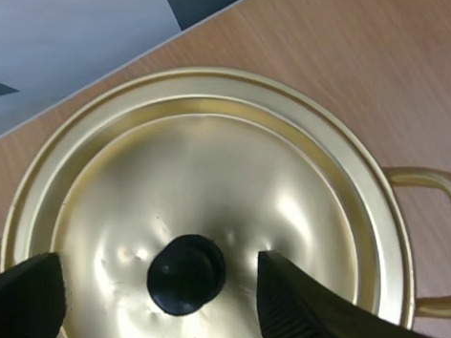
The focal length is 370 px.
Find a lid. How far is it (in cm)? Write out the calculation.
Pixel: (219, 158)
Opposite edges: (4, 235), (403, 235)
Apparent size = 403 - 4 = 399 px
Physical size ≈ 17.4 cm
Distance = focal length · physical size / apparent size = 370 · 17.4 / 399 = 16.1 cm
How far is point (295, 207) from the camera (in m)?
0.159
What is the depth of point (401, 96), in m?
0.218
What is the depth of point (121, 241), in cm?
17.1
